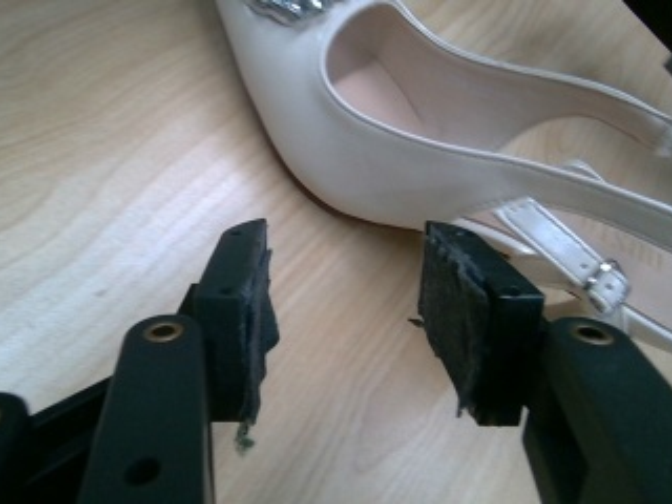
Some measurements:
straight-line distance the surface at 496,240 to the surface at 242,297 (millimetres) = 98
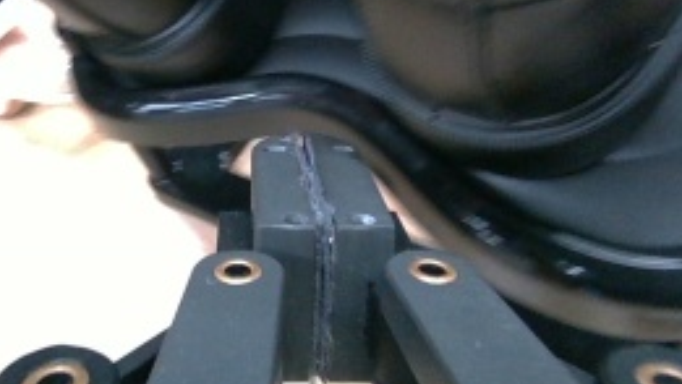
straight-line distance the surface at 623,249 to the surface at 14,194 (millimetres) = 343
